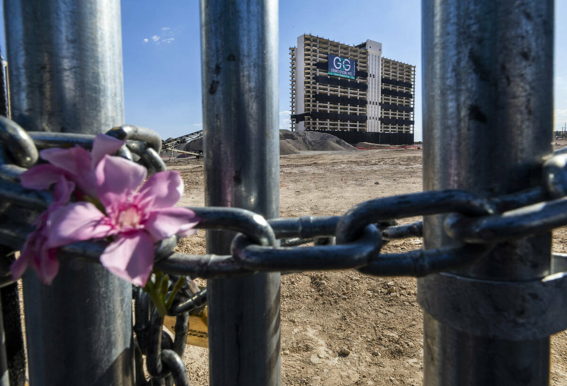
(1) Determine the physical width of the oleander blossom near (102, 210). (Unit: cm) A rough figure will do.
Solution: 5 cm
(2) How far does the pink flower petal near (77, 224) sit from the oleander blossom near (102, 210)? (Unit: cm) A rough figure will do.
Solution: 1 cm
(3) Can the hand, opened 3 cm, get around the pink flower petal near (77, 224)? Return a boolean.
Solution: true
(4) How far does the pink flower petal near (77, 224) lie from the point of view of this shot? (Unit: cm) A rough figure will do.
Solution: 17 cm
